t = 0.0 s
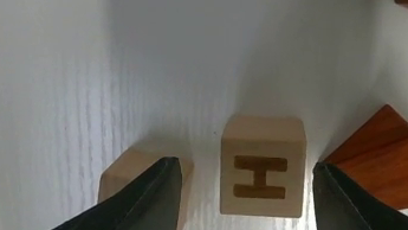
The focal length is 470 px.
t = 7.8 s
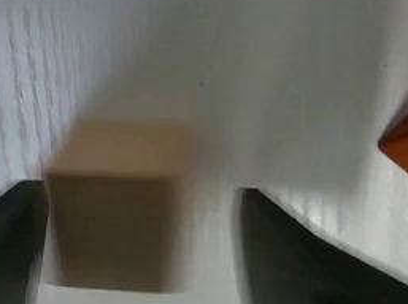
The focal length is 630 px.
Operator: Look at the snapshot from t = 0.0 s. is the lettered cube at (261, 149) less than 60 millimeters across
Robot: Yes
